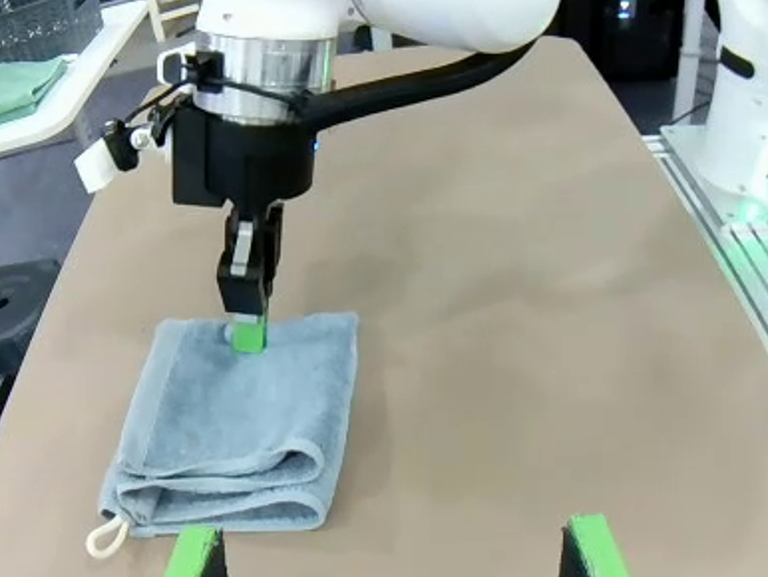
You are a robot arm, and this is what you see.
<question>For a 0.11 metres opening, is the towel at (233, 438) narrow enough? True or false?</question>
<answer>false</answer>
